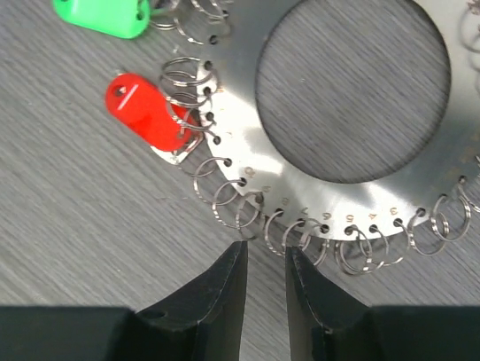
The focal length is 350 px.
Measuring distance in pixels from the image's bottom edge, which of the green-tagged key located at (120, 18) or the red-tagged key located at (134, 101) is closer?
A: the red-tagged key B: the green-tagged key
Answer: A
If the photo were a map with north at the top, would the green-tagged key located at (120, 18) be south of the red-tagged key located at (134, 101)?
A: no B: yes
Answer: A
